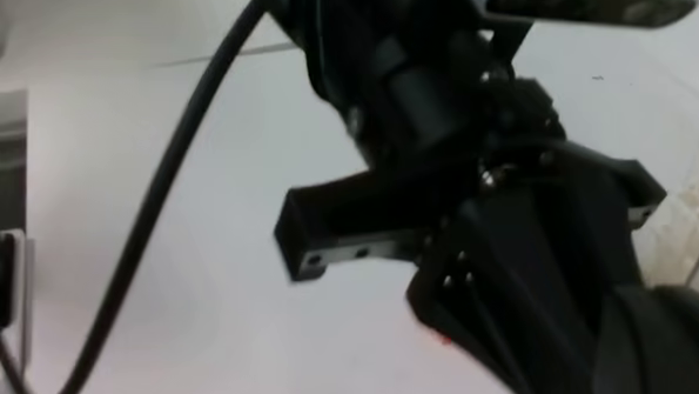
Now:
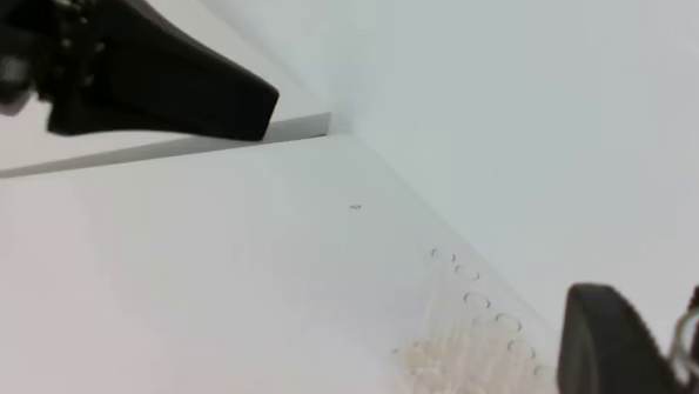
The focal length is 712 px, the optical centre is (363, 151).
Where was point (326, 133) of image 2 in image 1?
hidden
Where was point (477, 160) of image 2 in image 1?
out of view
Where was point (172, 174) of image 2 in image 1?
hidden
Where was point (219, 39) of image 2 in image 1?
out of view
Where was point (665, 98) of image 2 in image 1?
out of view
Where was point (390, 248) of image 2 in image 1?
[639, 117]
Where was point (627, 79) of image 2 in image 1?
out of view
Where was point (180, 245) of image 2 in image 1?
hidden
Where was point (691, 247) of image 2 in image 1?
out of view
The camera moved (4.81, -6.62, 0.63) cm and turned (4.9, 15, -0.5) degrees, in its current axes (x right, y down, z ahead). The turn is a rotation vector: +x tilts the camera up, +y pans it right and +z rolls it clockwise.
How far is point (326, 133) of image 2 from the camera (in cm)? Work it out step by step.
In image 1: hidden, so can't triangulate
Depth by eye ≈ 93.5 cm
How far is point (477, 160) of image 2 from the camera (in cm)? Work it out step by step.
In image 1: out of view, so can't triangulate
Depth by eye ≈ 72.2 cm
